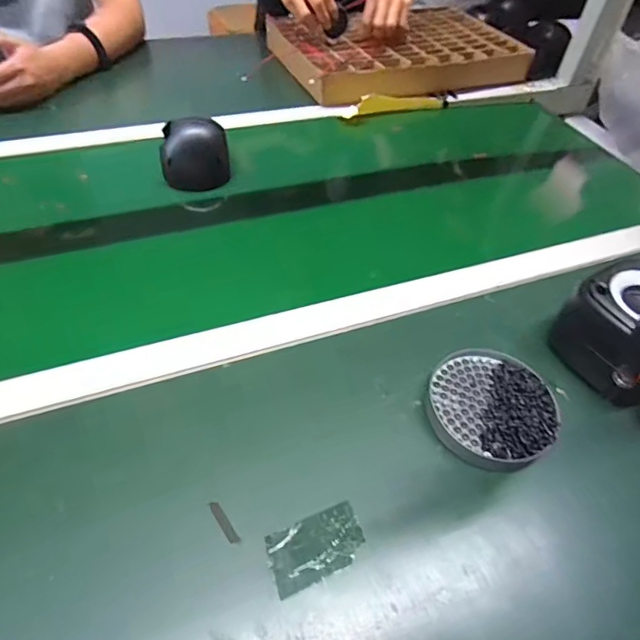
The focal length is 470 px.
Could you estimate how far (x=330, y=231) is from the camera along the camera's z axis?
42.96 inches

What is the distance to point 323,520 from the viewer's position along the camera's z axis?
36.7 centimetres

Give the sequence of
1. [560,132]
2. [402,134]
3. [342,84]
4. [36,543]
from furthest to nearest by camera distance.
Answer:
[402,134] > [560,132] > [342,84] > [36,543]

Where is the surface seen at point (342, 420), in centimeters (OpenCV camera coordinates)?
(2.7, 12.3, 57.2)

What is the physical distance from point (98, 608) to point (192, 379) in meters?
0.236

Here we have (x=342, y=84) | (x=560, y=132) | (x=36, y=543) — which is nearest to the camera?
(x=36, y=543)

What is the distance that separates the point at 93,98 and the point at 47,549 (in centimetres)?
80.6

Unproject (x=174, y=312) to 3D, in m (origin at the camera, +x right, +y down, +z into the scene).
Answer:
(-0.343, -0.017, 1.104)

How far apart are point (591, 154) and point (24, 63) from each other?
993 millimetres

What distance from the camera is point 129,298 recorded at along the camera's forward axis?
1043mm

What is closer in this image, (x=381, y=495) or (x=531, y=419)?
(x=531, y=419)

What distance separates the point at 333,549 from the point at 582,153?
0.927m

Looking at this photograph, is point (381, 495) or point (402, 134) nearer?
point (381, 495)

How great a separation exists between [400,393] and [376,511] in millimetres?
139

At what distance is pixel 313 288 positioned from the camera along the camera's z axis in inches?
45.48

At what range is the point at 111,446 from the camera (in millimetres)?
483

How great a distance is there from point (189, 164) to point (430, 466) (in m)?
0.482

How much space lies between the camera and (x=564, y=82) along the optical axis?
3.134ft

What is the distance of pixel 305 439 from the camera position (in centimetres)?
56.8

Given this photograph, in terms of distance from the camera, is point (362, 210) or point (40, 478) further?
point (362, 210)

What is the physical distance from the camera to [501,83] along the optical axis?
0.928 metres

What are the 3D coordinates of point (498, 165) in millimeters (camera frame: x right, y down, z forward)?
(425, -367, 1117)

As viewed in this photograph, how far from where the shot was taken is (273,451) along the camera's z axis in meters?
0.561
